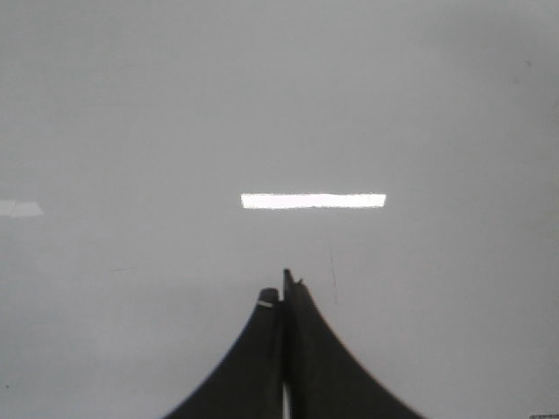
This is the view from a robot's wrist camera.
The camera is separated from the spot at (113, 355) by 14.3 in.
The segment joining the spot at (306, 329) and the spot at (496, 389) has a length of 13.4 in.
Of the spot at (548, 407) and the spot at (306, 329), nearest the camera position is the spot at (306, 329).
The distance between the lens and the spot at (496, 389) is 14.2 in.
The spot at (113, 355) and the spot at (314, 45) sit about 12.2 in from each other.
